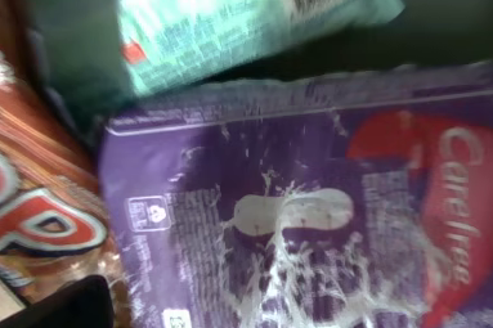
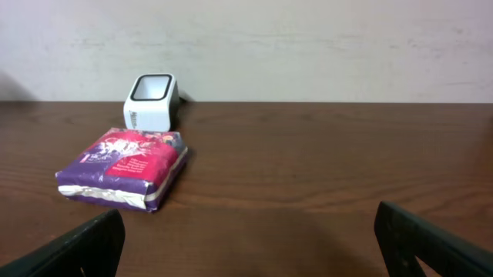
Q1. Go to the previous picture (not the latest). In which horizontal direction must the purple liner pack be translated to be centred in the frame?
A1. left

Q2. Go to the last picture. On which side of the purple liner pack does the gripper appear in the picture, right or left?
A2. right

